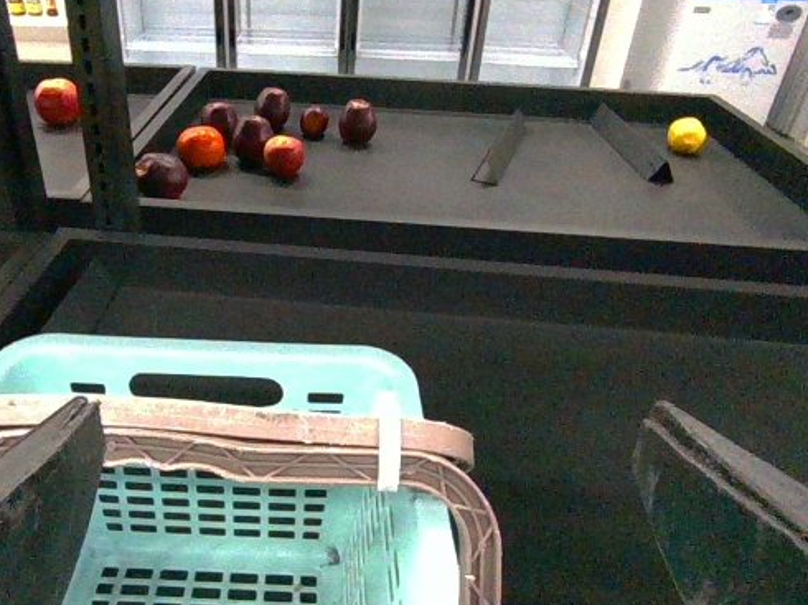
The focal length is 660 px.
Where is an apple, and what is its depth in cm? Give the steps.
Location: (286, 152)
Endpoints: (284, 136), (284, 177)
Apparent span = 177 - 136 = 41 px
Real span ≈ 7.3 cm
Distance = focal length · real span / apparent span = 660 · 7.3 / 41 = 117.5 cm
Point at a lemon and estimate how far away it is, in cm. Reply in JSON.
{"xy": [686, 136], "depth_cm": 133.2}
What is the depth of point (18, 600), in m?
0.078
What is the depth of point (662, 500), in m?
0.094
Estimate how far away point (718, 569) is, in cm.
8.2
